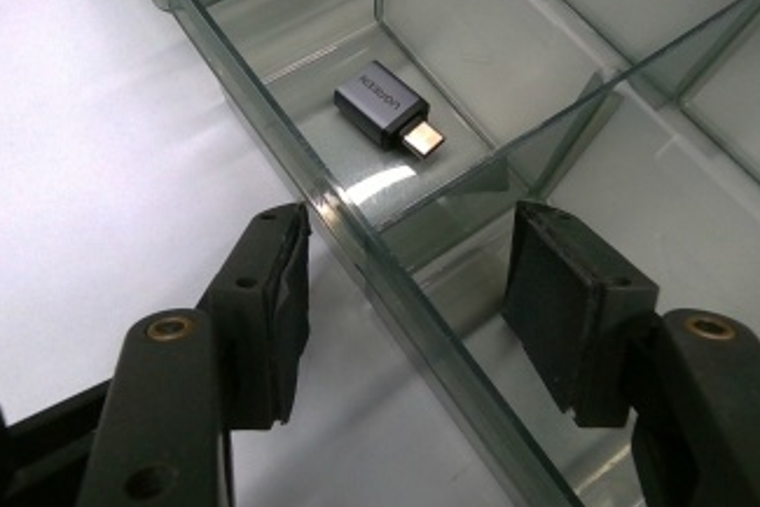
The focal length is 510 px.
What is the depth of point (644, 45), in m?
0.128
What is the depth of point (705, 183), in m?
0.077
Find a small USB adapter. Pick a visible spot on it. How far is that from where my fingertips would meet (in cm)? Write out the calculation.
Where the fingertips would meet: at (424, 274), depth ≈ 11.2 cm
Small USB adapter: at (377, 99), depth ≈ 11.8 cm
Ahead = object depth - fingertip depth = 11.8 - 11.2 = 0.6 cm
Right of the fingertips ≈ -1.0 cm
Down from the fingertips ≈ -4.1 cm
Total distance = sqrt(ahead^2 + right^2 + down^2) = sqrt(0.6^2 + (-1.0)^2 + (-4.1)^2) = 4.3 cm
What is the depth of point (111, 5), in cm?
13.7
